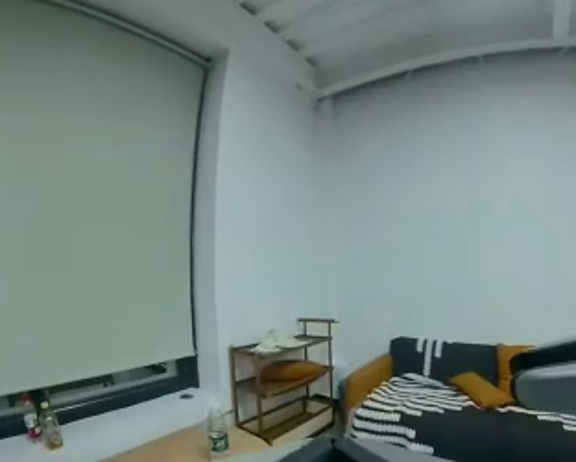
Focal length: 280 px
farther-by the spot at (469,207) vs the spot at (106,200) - 0.33 m.
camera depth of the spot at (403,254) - 2.00 m.
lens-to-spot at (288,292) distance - 2.07 m.
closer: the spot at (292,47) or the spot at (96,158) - The spot at (96,158).
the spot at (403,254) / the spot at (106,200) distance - 1.94 m.
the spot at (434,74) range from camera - 2.06 m.
